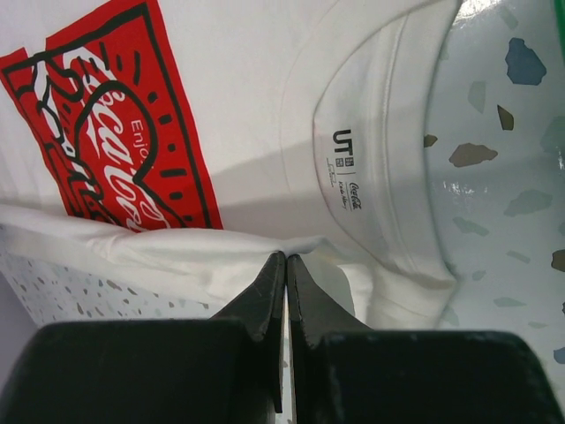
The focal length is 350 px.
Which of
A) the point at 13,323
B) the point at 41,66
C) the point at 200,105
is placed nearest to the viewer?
the point at 200,105

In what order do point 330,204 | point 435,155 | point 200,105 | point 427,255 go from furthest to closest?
point 200,105 → point 330,204 → point 427,255 → point 435,155

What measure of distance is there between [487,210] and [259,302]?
146 mm

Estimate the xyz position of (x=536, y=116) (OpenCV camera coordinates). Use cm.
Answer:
(11.0, -4.5, 15.3)

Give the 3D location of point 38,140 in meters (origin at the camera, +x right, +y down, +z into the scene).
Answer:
(-0.287, -0.088, 0.392)

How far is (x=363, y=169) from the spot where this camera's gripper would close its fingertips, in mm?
86

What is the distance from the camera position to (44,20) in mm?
299

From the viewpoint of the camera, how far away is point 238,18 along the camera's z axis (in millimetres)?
207

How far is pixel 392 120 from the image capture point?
186 mm

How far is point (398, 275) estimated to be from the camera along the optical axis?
0.724 feet

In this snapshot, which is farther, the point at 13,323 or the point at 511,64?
the point at 13,323

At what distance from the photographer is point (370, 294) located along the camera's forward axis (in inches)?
9.28

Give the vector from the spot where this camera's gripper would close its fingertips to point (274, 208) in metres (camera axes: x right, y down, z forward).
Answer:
(-0.009, -0.025, 0.103)

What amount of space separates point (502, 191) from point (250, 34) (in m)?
0.17

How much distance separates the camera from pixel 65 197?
415 millimetres

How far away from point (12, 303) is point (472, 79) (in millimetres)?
892

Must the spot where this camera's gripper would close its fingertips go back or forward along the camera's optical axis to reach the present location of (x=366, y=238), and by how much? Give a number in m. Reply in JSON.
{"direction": "forward", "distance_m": 0.074}

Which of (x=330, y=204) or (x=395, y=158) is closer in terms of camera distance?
(x=395, y=158)

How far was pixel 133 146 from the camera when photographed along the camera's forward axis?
0.31 meters

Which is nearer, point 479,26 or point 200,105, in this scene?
point 479,26

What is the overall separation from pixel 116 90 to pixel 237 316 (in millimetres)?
279

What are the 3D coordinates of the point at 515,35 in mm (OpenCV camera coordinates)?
(96, -77, 145)

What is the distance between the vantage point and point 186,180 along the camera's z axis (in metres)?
0.29

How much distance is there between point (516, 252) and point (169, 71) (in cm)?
25.1

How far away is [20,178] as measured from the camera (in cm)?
46.0

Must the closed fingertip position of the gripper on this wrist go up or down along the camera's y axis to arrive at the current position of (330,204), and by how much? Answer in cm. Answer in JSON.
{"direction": "up", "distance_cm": 2.6}

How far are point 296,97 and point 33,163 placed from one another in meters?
0.38
